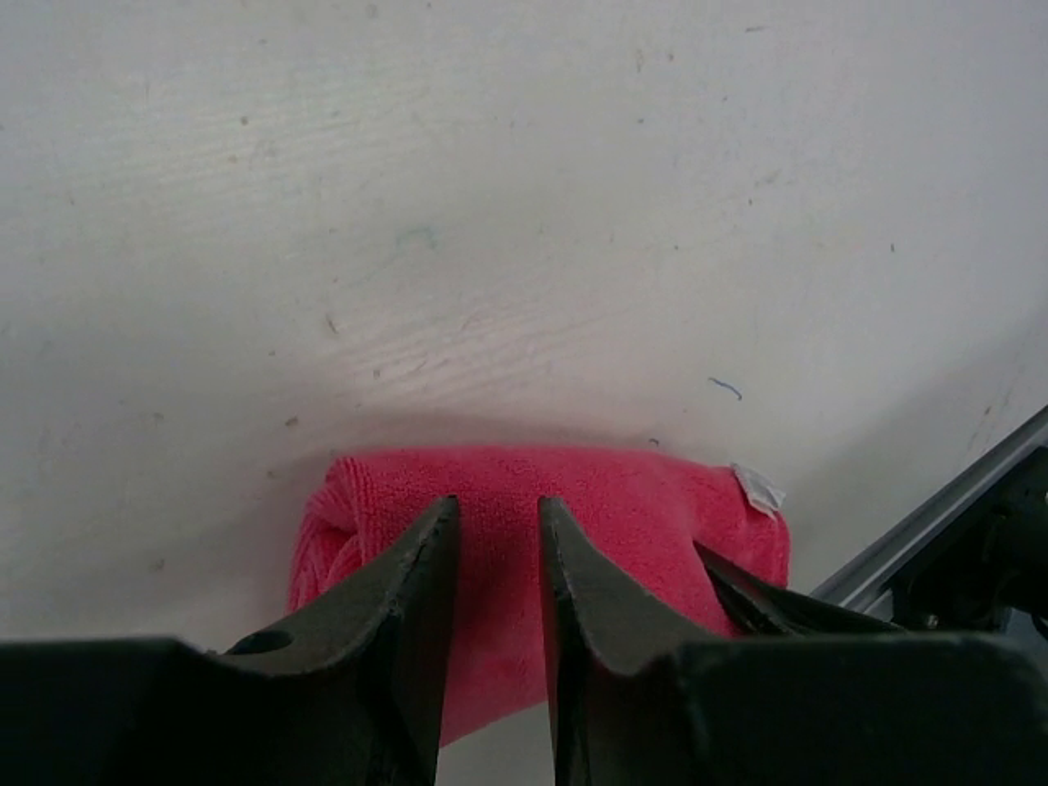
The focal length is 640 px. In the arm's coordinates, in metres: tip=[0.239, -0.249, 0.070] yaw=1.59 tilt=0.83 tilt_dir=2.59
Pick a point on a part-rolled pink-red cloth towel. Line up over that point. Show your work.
Part-rolled pink-red cloth towel: pixel (642, 503)
Spot straight below the gripper: (488, 496)
Offset right in the picture: about 0.045 m
Offset up in the picture: about -0.008 m
Picture right, in the arm's axes = (cos(yaw), sin(yaw)) = (cos(1.59), sin(1.59)) = (-0.019, 1.000)
Picture up, in the arm's axes = (-sin(yaw), cos(yaw)) = (-1.000, -0.019)
Move = offset right * picture right + offset up * picture up = 0.045 * (-0.019, 1.000) + (-0.008) * (-1.000, -0.019) = (0.007, 0.045) m
Goal = tip + move = (0.239, -0.249) + (0.007, 0.045) = (0.246, -0.204) m
Distance to move = sqrt(0.007^2 + 0.045^2) = 0.046 m
Lined up to begin with (within 0.02 m)? 0.046 >= 0.02, so no
